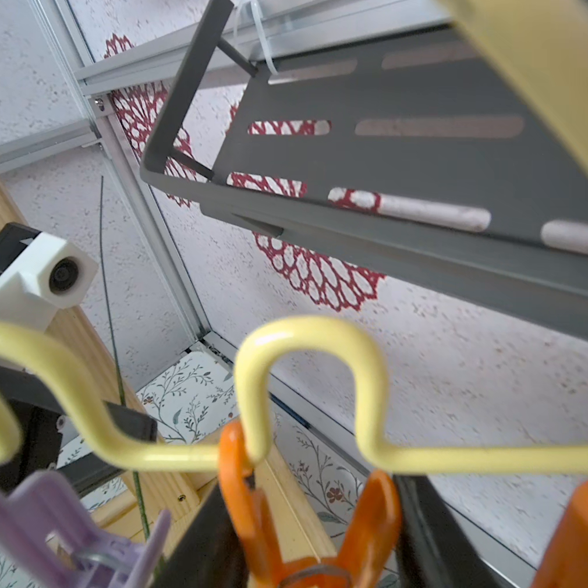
Operator: If the gripper needs to retreat from the lilac clothespin at (29,523), does it go left or right from the camera's viewpoint?
Robot: Right.
Operator: If the column index for the orange clothespin at (344,574) were accidentally copied from the lilac clothespin at (29,523), would it be too large or too small, with columns numbered left to right?
Robot: Too small.
